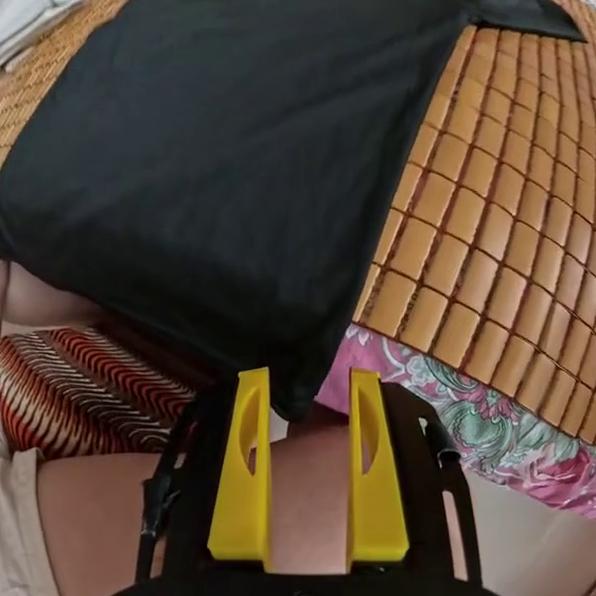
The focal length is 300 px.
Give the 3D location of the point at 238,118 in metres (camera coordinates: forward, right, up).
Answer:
(0.207, -0.044, 0.137)

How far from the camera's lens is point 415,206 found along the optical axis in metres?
0.23

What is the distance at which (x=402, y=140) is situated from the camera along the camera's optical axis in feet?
0.67

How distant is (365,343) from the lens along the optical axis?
8.83 inches

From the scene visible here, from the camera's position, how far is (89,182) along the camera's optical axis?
21.1cm

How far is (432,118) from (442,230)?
11.6cm

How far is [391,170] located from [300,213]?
0.244 feet

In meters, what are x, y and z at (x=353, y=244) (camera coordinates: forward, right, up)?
(0.194, 0.036, 0.036)

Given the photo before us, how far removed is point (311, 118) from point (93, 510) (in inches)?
13.04

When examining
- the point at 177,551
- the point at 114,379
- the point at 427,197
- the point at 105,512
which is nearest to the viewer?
the point at 177,551

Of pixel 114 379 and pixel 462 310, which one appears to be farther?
pixel 114 379

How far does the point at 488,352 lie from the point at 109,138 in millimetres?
360

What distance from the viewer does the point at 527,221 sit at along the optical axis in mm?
217

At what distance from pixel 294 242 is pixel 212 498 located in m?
0.16

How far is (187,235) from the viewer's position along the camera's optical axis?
7.63 inches

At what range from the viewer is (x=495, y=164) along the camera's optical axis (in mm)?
230

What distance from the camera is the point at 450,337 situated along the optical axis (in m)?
0.21

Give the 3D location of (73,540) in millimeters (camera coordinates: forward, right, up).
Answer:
(129, -169, -160)

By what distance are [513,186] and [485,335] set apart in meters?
0.14

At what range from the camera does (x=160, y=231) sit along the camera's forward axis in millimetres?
196

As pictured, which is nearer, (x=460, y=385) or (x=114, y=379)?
(x=460, y=385)

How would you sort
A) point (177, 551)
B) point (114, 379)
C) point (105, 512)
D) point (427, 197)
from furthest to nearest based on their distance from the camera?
1. point (114, 379)
2. point (427, 197)
3. point (105, 512)
4. point (177, 551)

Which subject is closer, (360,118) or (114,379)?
(360,118)
